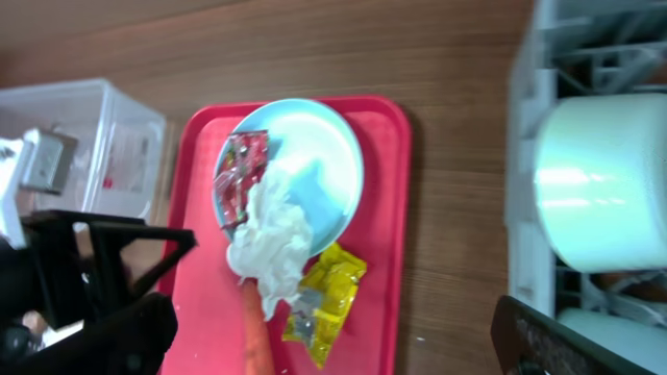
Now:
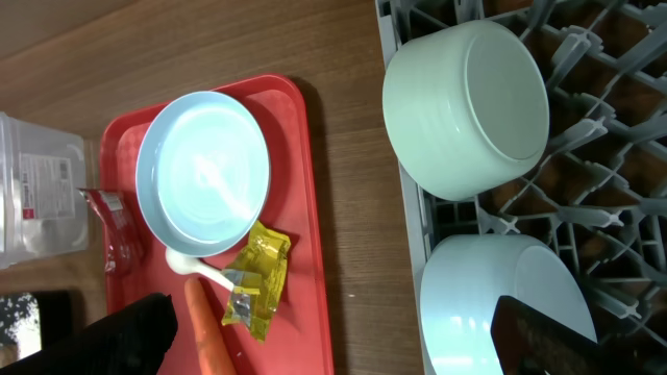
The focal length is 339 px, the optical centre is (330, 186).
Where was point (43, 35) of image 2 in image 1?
[149, 16]
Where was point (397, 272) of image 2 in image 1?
[476, 326]
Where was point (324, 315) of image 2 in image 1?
[389, 353]
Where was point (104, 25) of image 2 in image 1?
[211, 16]
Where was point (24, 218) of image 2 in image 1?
[103, 186]
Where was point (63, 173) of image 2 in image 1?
[143, 149]
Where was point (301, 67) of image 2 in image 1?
[409, 95]
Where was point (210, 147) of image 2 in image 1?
[296, 155]
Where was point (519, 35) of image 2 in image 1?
hidden
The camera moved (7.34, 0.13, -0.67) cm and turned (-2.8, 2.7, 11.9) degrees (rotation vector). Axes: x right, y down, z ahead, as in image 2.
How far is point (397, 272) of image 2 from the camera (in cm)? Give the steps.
Same point in image 1: (476, 326)
Lens distortion: small
With the camera's turn undone = (476, 326) rotated by (2.8, -2.7, -11.9) degrees = (478, 274)
Shift in x = 478 - 397 = 81 px
Pixels from centre = 478 - 330 = 148 px
Depth = (focal length * move right - pixels from centre * move ahead) / shift = (339 * 7.34 - 148 * (-0.67)) / 81 = (2488.26 - (-99.16)) / 81 = 2587.42 / 81 = 31.9 cm
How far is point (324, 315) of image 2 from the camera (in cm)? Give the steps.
Same point in image 1: (389, 353)
Lens distortion: small
With the camera's turn undone = (389, 353) rotated by (2.8, -2.7, -11.9) degrees = (402, 318)
Shift in x = 402 - 324 = 78 px
Pixels from centre = 402 - 330 = 72 px
Depth = (focal length * move right - pixels from centre * move ahead) / shift = (339 * 7.34 - 72 * (-0.67)) / 78 = (2488.26 - (-48.24)) / 78 = 2536.5 / 78 = 32.5 cm
